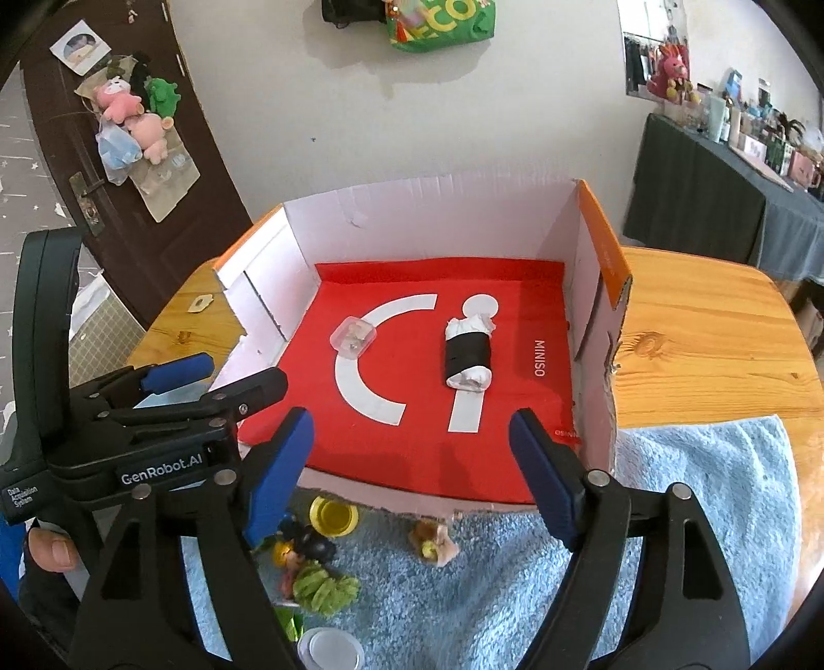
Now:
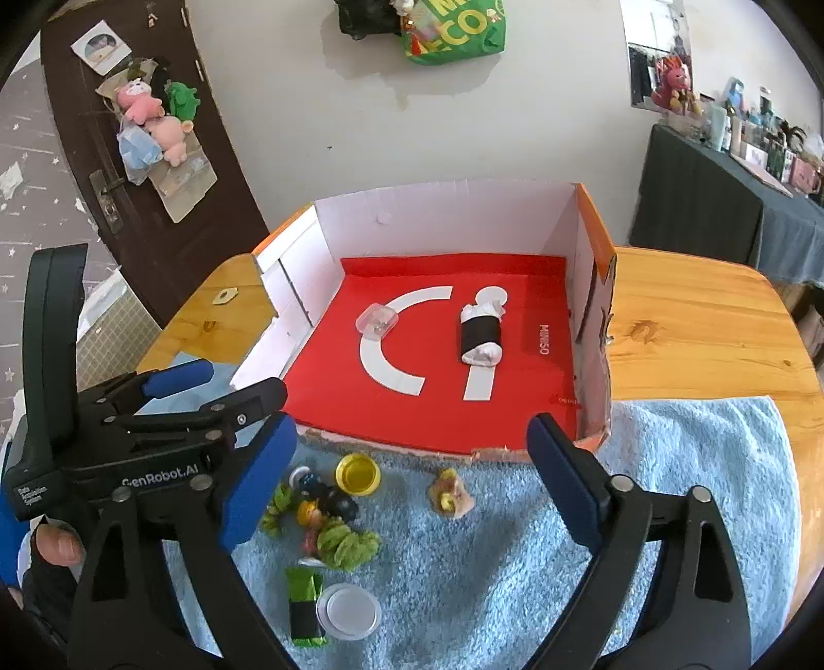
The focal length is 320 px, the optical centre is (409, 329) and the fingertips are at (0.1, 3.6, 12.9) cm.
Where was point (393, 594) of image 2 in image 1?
[375, 637]
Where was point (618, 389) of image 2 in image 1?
[621, 416]
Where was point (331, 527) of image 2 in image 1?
[307, 573]
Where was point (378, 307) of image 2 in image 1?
[354, 320]
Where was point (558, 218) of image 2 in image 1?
[556, 217]
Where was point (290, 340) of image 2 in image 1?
[261, 358]
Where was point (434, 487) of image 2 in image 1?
[415, 533]
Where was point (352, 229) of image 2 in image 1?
[326, 231]
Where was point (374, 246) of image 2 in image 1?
[351, 249]
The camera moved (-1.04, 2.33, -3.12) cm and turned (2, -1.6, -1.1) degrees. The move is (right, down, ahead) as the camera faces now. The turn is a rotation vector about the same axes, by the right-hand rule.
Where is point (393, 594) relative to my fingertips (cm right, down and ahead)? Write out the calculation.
Same point in image 1: (375, 637)
Lens distortion: too large to triangulate
Depth ≈ 14.5 cm
Right of the camera ≈ -0.9 cm
Down from the camera ≈ 16.1 cm
From the fingertips = (right, down, depth) - fingertips = (-0.9, 16.1, 14.5) - (0.1, 3.6, 12.9) = (-1.0, 12.5, 1.6) cm
Is that point where the fingertips would close? no
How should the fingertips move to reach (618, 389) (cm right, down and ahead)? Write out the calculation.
Same point in image 1: (621, 416)
Lens distortion: too large to triangulate
Depth ≈ 21.3 cm
Right of the camera ≈ 16.8 cm
Down from the camera ≈ 4.8 cm
From the fingertips = (right, down, depth) - fingertips = (16.8, 4.8, 21.3) - (0.1, 3.6, 12.9) = (16.7, 1.2, 8.4) cm
Is that point where the fingertips would close? no
